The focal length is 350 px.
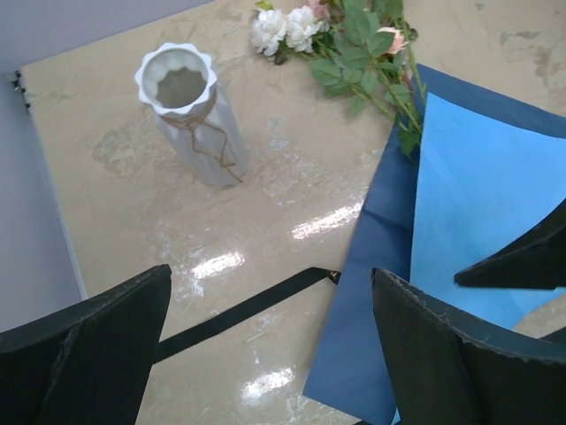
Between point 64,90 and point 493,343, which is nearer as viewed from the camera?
point 493,343

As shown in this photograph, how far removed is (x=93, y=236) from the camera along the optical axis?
513 millimetres

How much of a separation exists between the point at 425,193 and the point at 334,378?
0.291 meters

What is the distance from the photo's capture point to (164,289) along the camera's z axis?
0.139 m

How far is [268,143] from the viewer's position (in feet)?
1.779

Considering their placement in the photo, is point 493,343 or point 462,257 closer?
point 493,343

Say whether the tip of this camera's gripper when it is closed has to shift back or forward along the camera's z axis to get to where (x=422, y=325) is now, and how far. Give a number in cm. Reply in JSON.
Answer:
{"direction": "back", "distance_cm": 5.5}

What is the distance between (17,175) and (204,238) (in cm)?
28.4

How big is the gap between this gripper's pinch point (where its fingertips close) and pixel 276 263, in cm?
36.5

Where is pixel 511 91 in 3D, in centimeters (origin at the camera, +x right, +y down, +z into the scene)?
(36.9, -20.4, 56.4)

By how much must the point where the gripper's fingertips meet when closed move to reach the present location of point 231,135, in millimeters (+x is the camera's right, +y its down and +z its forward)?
(-56, -113, 238)

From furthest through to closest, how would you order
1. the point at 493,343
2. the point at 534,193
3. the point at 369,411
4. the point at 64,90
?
the point at 64,90 > the point at 534,193 > the point at 369,411 > the point at 493,343

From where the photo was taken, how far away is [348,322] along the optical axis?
1.589 feet

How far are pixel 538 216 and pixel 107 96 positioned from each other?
69.0cm

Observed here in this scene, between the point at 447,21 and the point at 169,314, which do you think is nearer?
the point at 169,314

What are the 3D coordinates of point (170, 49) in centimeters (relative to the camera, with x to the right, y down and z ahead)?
(-10.6, -14.8, 30.5)

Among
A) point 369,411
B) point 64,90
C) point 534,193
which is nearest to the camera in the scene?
point 369,411

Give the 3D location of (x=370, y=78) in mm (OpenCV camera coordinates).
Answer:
(124, -205, 515)

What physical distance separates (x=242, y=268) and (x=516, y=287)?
13.66 inches

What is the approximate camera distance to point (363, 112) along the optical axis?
0.554 m

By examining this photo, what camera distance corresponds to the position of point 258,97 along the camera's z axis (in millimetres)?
555

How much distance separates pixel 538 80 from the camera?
22.36 inches

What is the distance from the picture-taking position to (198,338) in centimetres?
48.9

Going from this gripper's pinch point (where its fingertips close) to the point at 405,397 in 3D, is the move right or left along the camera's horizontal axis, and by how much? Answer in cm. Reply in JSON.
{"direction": "right", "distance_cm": 4.4}

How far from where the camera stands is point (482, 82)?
0.566 m

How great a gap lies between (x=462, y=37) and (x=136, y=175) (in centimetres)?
58.6

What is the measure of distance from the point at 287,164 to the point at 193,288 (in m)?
0.234
